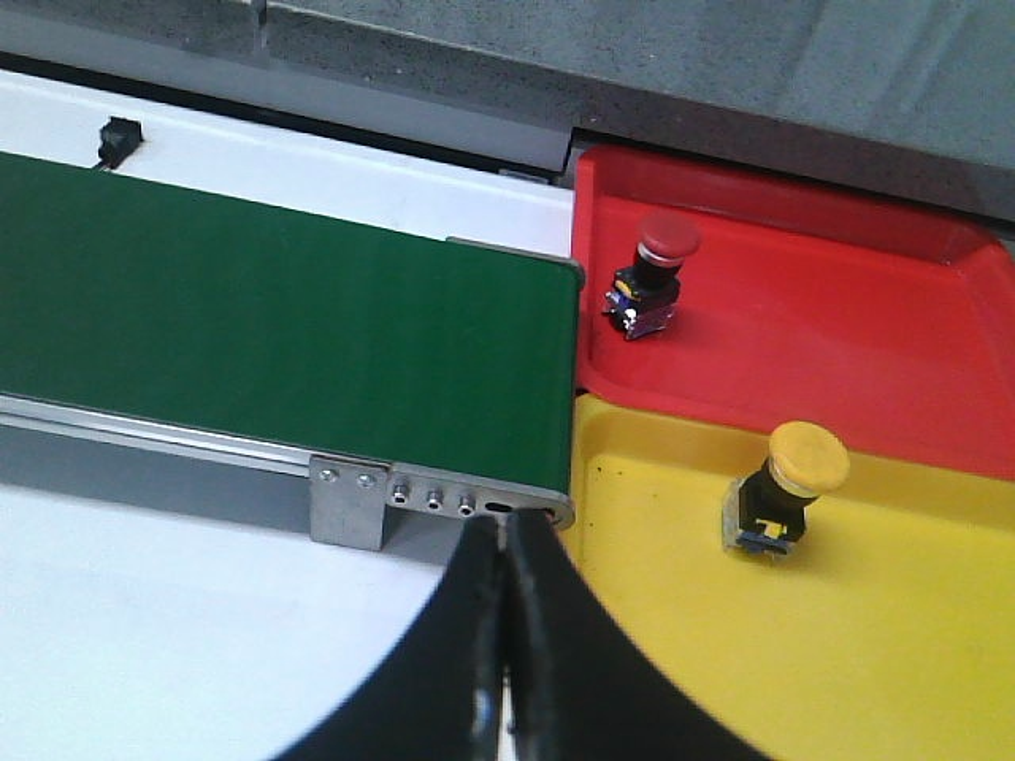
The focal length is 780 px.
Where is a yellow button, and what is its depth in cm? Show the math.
Location: (809, 458)
Opposite edges: (769, 458), (847, 458)
Apparent size = 847 - 769 = 78 px
Actual size: about 3.6 cm
Depth = focal length * actual size / apparent size = 780 * 3.6 / 78 = 36.0 cm
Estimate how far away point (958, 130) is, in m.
0.566
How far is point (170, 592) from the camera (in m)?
0.348
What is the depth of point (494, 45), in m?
0.532
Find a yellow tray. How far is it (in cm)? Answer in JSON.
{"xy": [865, 646], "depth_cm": 38.2}
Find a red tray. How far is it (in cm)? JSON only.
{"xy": [850, 313], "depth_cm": 55.2}
